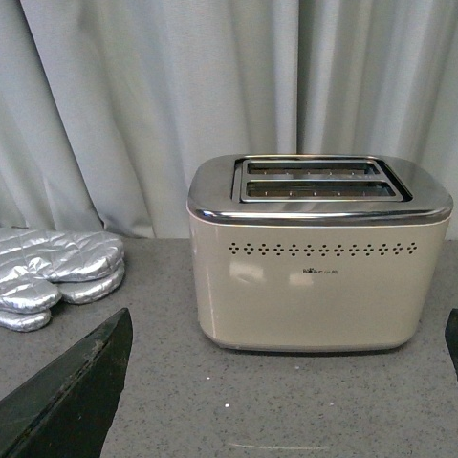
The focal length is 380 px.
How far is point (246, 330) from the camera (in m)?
0.389
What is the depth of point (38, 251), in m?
0.523
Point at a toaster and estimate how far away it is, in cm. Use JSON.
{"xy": [315, 247], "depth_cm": 33.3}
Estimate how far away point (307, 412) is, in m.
0.358
